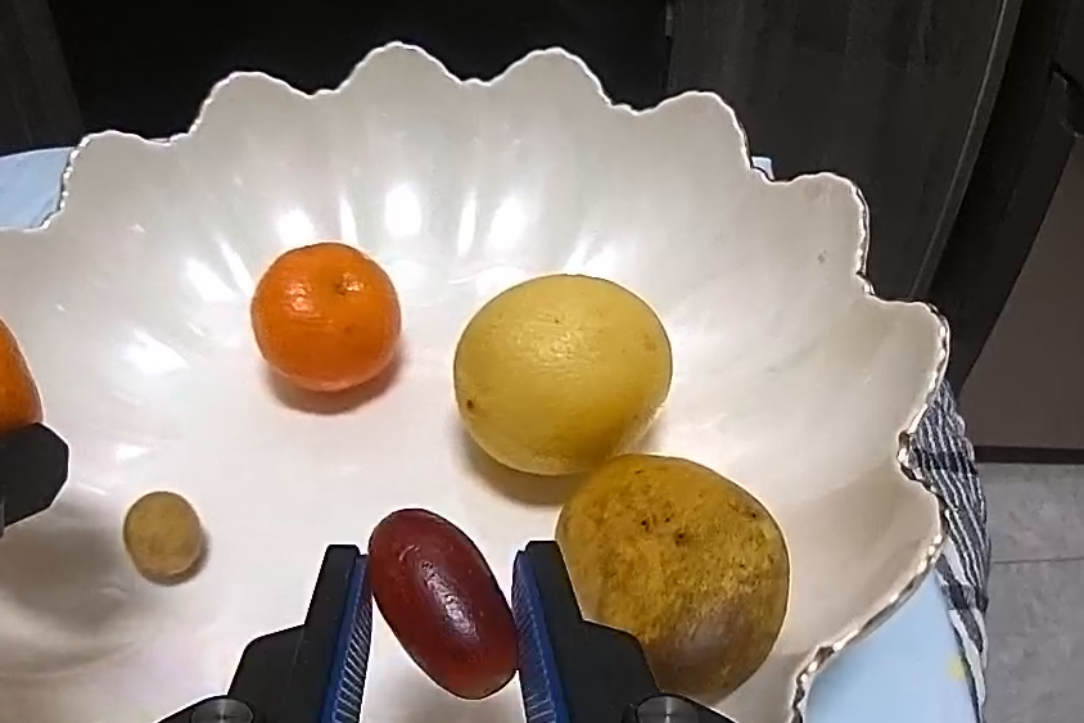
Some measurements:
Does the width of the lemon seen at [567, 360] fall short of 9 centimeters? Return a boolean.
true
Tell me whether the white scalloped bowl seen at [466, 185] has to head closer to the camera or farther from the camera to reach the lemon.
closer
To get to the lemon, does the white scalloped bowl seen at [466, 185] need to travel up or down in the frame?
down
